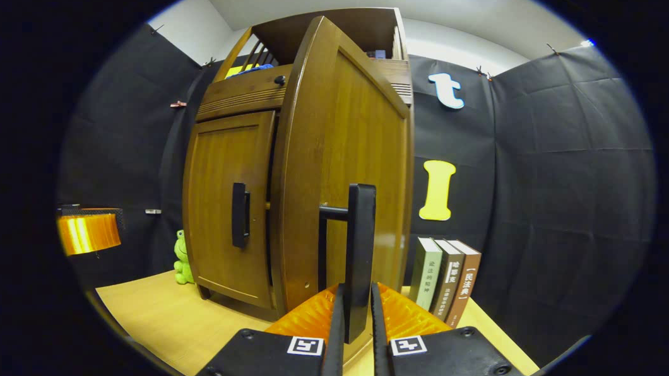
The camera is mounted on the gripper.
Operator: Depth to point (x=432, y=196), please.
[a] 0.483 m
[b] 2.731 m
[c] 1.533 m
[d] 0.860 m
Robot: [d] 0.860 m
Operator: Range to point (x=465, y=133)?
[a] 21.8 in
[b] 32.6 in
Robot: [b] 32.6 in
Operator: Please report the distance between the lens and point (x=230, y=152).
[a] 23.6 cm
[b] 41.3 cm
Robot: [b] 41.3 cm
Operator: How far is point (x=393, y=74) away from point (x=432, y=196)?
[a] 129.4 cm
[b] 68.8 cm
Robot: [b] 68.8 cm
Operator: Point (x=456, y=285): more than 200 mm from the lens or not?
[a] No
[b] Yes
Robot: [b] Yes
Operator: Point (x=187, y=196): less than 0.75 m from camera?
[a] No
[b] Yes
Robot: [b] Yes
